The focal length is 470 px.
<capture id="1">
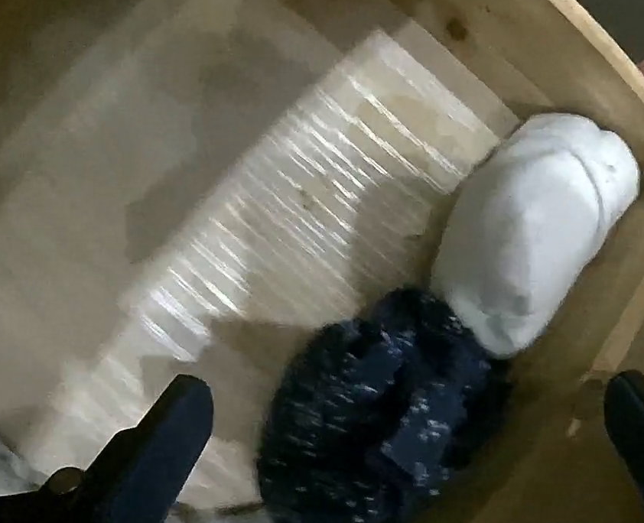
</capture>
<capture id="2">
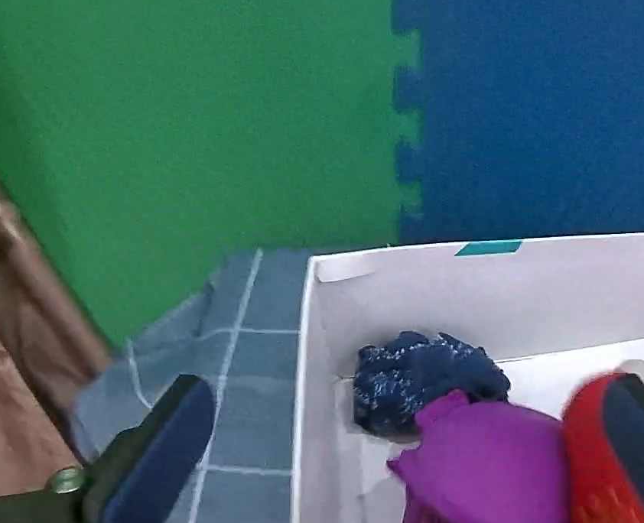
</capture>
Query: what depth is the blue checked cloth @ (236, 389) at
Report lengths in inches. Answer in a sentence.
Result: The photo places the blue checked cloth @ (236, 389) at a depth of 14.0 in.
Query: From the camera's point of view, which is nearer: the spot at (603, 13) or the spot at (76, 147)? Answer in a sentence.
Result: Of the spot at (603, 13) and the spot at (76, 147), the shallower in depth is the spot at (603, 13).
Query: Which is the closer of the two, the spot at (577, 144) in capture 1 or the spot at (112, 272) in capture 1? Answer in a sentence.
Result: Between the spot at (577, 144) in capture 1 and the spot at (112, 272) in capture 1, the one that comes first in depth is the spot at (577, 144) in capture 1.
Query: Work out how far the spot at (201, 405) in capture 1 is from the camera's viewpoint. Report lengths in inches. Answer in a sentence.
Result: The spot at (201, 405) in capture 1 has a depth from the camera of 4.2 in.
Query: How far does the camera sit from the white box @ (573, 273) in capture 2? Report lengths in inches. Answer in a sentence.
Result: From where the picture was taken, the white box @ (573, 273) in capture 2 is about 10.8 in away.
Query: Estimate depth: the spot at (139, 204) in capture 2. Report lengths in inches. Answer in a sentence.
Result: The camera's distance to the spot at (139, 204) in capture 2 comes out to 20.8 in.
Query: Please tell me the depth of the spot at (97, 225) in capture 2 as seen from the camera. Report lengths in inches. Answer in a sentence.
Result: The camera sees the spot at (97, 225) in capture 2 at a depth of 22.0 in.
